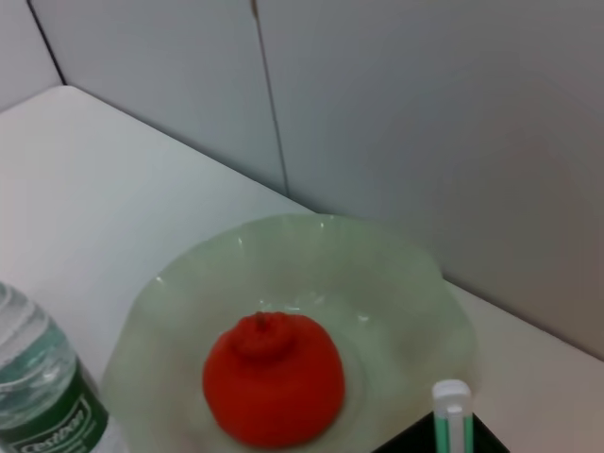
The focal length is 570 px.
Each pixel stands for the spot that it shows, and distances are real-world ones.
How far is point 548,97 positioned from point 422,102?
8.0 centimetres

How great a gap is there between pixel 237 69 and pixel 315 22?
4.55 inches

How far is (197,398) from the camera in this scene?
1.211 feet

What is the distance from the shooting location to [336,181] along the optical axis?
464 millimetres

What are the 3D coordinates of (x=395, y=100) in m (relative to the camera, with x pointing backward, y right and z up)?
(-0.366, 0.056, 0.081)

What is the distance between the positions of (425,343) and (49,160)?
1.486 feet

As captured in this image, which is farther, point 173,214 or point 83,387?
point 173,214

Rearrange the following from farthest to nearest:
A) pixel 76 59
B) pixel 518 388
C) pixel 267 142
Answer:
pixel 76 59, pixel 267 142, pixel 518 388

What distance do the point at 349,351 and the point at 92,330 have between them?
0.652ft

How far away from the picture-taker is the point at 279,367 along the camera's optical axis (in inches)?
12.85

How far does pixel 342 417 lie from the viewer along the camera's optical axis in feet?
1.172

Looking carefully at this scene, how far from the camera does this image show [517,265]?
377mm

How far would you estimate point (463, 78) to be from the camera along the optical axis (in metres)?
0.321

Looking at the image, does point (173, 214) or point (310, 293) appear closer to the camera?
point (310, 293)

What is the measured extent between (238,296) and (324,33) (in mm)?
188

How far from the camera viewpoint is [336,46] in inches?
14.79

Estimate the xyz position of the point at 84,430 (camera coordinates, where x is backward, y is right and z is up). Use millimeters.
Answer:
(-323, -125, -114)

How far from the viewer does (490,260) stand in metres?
0.391

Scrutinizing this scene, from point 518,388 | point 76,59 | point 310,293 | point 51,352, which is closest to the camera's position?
point 51,352

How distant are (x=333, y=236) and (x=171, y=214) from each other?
0.589 feet

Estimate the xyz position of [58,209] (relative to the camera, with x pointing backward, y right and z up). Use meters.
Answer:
(-0.555, -0.241, 0.018)

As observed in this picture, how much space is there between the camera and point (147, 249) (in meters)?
0.497
